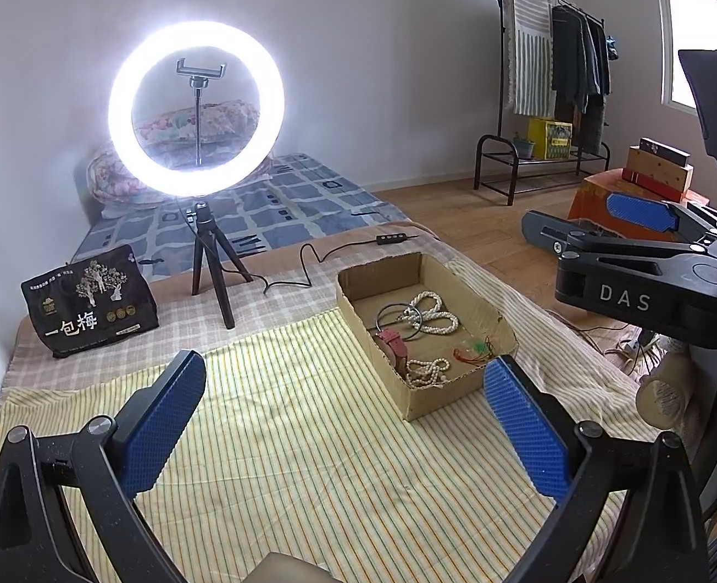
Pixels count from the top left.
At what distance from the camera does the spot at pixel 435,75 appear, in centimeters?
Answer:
It's roughly 174.7 cm from the lens.
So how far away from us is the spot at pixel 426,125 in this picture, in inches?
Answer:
Looks like 75.4 in.
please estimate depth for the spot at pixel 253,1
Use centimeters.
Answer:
Maybe 113.2 cm.
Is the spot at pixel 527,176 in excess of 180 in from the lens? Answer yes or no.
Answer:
no
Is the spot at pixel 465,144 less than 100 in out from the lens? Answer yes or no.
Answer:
yes
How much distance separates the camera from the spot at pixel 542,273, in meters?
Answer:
The depth is 1.224 m.
